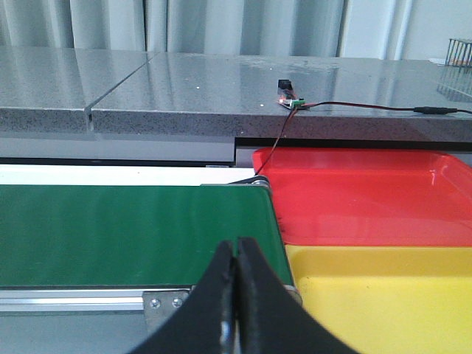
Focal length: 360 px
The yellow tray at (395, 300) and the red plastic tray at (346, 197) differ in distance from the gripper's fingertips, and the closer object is the yellow tray.
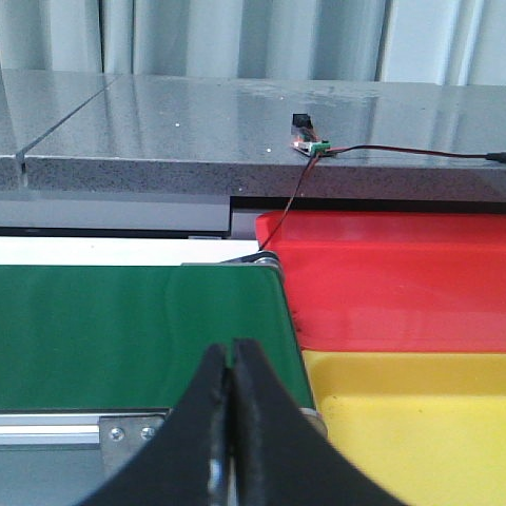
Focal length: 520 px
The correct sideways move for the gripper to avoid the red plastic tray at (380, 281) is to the left.
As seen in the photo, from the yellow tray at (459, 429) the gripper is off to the left.
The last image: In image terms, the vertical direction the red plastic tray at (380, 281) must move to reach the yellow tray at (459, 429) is down.
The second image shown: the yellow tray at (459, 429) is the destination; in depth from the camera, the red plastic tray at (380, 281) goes closer
